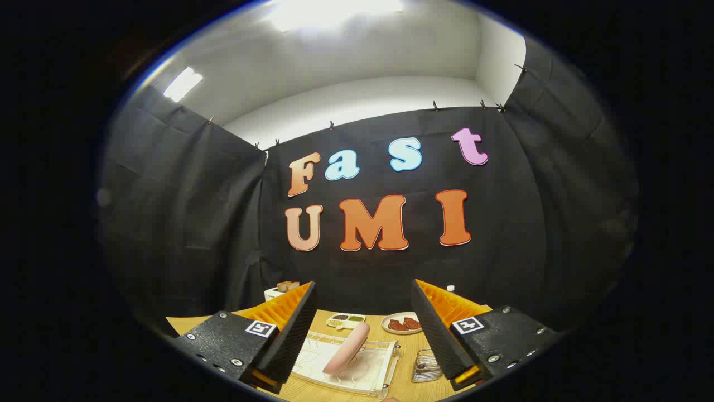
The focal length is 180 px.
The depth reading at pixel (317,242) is 96 cm.
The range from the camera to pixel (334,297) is 84 cm.
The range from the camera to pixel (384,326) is 55 cm.
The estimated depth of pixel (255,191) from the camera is 116 cm.
